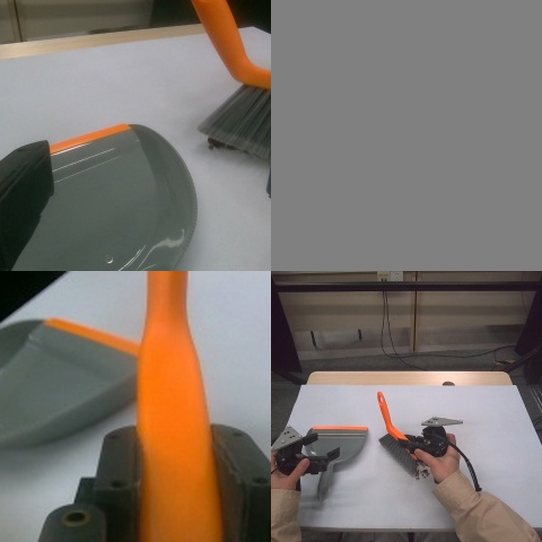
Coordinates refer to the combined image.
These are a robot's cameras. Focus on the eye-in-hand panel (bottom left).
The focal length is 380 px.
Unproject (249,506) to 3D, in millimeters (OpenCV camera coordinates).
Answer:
(22, 20, 72)

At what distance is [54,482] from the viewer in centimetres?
22.5

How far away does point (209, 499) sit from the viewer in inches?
3.32

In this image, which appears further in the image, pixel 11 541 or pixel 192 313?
pixel 192 313

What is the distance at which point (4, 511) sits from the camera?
22.3 centimetres

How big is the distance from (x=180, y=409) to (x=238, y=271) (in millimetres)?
265

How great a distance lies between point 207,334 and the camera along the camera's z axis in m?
0.28

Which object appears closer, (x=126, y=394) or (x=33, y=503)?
(x=33, y=503)

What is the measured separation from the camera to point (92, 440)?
239 mm

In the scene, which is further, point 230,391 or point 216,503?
point 230,391

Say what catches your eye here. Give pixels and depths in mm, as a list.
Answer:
- brush handle [171, 478]: 86 mm

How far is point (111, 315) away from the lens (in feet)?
1.15

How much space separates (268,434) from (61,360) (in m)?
0.19

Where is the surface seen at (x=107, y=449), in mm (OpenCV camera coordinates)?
(-7, 11, 92)

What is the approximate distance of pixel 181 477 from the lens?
8.6 cm

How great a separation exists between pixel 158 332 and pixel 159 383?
0.02 m

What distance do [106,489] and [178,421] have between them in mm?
29

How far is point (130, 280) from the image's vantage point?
38.9 centimetres
